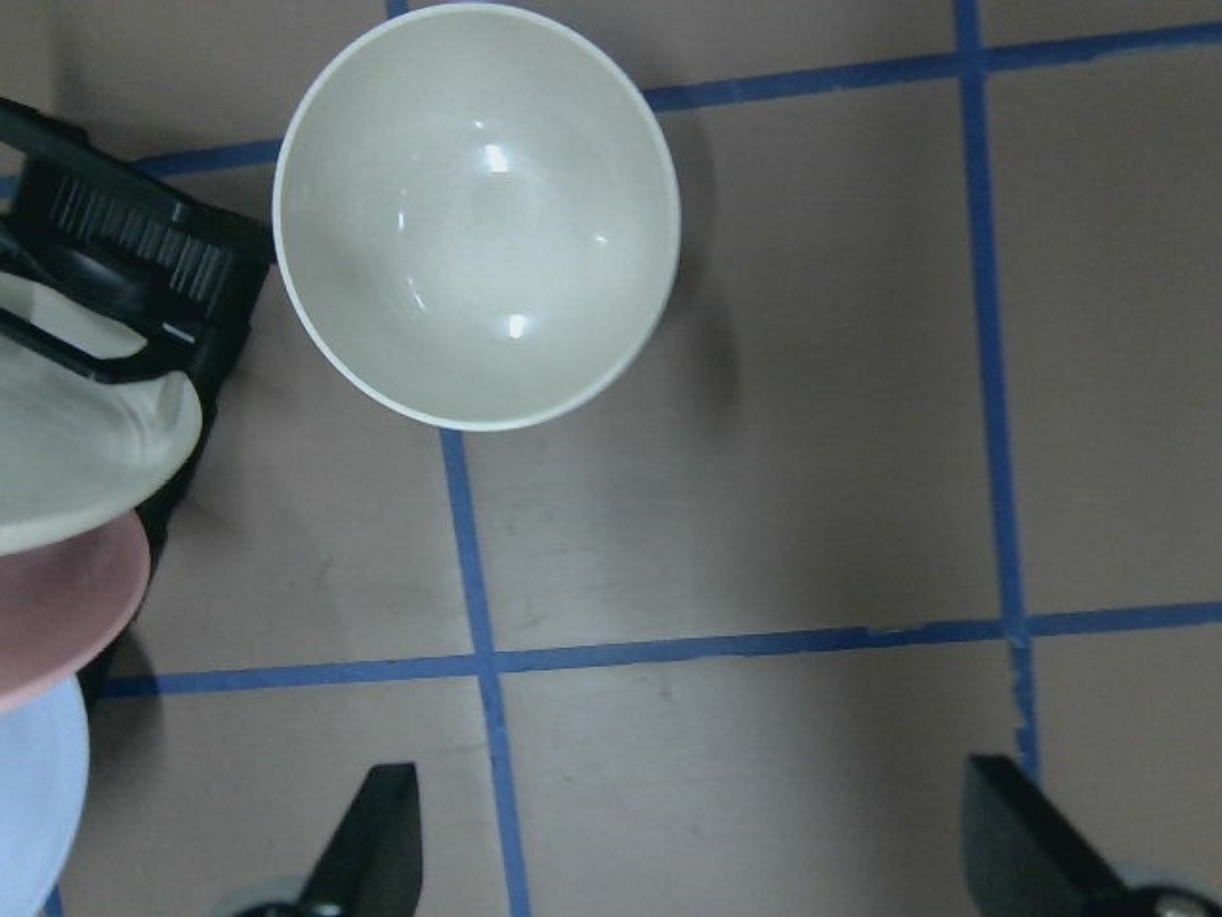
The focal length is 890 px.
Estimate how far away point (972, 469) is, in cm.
38.7
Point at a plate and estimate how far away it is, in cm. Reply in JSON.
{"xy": [69, 593], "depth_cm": 34.4}
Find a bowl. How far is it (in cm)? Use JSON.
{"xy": [478, 191], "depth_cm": 38.8}
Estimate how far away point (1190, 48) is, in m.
0.36
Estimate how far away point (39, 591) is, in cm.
34.2
